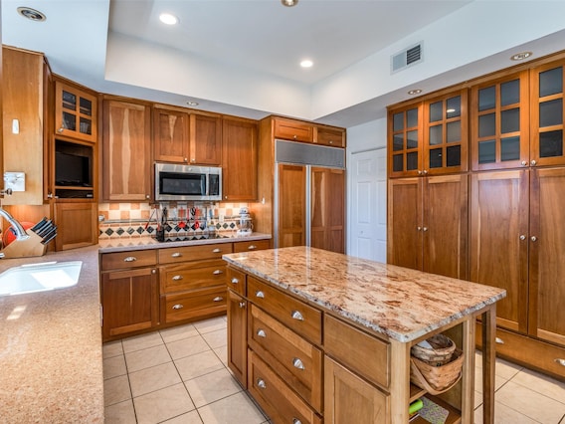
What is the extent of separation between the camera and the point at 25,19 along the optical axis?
1925 mm

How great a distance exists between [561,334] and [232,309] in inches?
97.6

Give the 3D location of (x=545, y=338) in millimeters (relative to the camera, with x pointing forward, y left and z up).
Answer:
(2266, -2041, -983)

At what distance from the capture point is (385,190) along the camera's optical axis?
3971mm

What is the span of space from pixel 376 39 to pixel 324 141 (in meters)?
1.59

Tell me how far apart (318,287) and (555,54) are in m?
2.55

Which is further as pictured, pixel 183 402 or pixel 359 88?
pixel 359 88

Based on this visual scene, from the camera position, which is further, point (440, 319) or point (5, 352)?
point (440, 319)

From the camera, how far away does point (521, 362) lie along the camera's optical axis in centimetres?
243

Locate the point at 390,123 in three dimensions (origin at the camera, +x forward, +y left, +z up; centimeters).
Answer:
(346, -127, 104)

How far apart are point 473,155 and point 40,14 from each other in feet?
11.4

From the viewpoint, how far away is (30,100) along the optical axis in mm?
2343

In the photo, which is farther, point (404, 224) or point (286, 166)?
point (286, 166)

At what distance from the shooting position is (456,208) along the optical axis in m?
2.84

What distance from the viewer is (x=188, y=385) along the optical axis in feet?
7.33

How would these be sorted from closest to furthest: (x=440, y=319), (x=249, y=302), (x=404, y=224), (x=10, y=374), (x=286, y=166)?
(x=10, y=374) → (x=440, y=319) → (x=249, y=302) → (x=404, y=224) → (x=286, y=166)

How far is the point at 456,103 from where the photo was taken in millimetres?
2832

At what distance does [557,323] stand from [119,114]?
4369 millimetres

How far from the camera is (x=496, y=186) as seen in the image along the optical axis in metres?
2.56

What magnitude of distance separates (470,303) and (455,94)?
7.73 ft

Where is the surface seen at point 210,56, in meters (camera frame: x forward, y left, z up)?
(3.21, 0.78, 1.68)

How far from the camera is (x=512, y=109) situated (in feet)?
8.05

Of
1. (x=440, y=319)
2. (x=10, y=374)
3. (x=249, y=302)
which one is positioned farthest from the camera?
(x=249, y=302)
